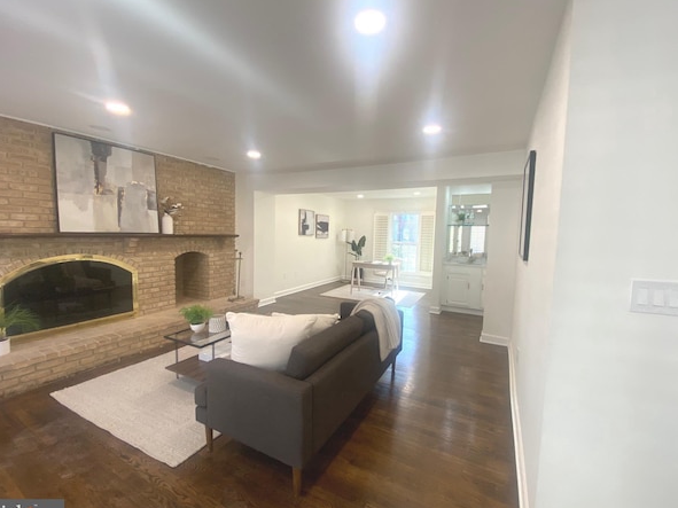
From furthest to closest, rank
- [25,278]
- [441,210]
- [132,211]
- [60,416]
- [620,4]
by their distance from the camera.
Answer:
[441,210]
[132,211]
[25,278]
[60,416]
[620,4]

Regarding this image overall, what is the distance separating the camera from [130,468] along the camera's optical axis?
1.81 m

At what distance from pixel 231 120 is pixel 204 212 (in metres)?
2.45

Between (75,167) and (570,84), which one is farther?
(75,167)

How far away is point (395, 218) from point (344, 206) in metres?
1.50

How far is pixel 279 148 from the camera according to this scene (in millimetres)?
3658

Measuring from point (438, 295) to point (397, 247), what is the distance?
323cm

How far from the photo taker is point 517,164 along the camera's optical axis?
3.40 m

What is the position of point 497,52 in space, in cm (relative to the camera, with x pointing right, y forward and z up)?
(85, 162, 109)

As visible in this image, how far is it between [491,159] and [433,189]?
11.0 feet

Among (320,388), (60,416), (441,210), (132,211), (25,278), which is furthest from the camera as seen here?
(441,210)

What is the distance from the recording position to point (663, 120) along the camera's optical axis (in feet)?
3.45

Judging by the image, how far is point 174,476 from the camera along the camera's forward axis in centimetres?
176

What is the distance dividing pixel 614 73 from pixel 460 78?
96cm

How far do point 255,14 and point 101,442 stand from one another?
8.85ft

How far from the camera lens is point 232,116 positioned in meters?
2.68

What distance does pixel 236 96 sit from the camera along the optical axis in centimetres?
226

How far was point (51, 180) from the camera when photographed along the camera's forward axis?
3.16m

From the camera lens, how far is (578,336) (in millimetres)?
1183

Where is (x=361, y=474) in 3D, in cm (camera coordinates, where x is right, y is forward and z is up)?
(14, 182, -132)

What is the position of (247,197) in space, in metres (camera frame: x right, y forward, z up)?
(-1.63, 5.42, 1.00)

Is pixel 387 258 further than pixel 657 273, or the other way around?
pixel 387 258

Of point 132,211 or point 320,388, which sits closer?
point 320,388
